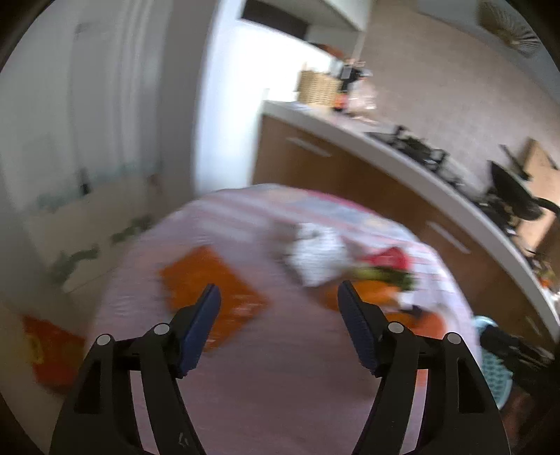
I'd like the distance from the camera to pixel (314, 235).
28.7 cm
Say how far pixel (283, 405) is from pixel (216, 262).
16.7 cm
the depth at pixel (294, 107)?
61.7 cm
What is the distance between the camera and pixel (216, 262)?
23.4 cm
